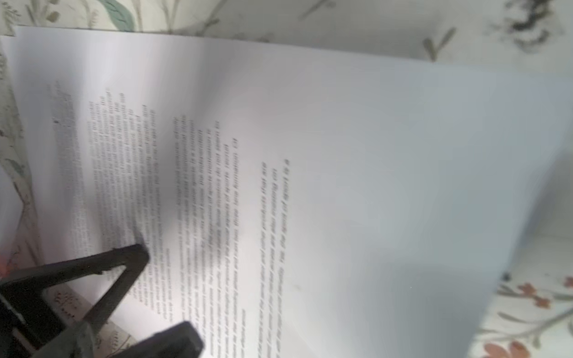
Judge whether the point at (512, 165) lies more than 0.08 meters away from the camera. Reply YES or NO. YES
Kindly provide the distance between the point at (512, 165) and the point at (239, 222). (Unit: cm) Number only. 11.1
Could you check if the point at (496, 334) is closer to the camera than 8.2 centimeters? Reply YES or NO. NO
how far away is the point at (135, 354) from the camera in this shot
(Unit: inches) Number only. 4.3
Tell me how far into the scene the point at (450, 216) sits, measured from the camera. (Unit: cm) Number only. 11.5
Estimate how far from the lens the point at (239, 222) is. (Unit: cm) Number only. 15.9
